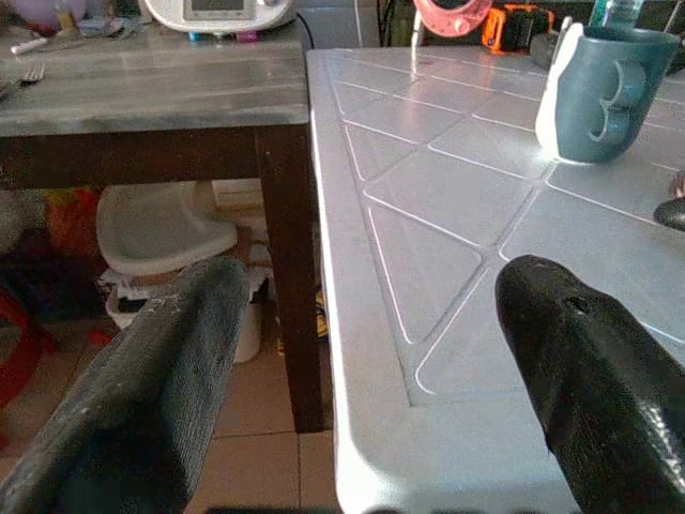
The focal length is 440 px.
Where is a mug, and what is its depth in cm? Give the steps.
Position in the image: (607, 70)
Edge pixels: (548, 76), (648, 106)
Apparent span = √((648 - 548)² + (106 - 76)²) = 104 px
Physical span ≈ 7.4 cm
Distance from the camera = focal length · physical span / apparent span = 440 · 7.4 / 104 = 31.3 cm
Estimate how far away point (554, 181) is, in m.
0.328
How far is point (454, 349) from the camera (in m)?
0.193
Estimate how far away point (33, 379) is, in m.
1.007
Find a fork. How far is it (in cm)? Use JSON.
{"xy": [34, 74], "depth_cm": 57.9}
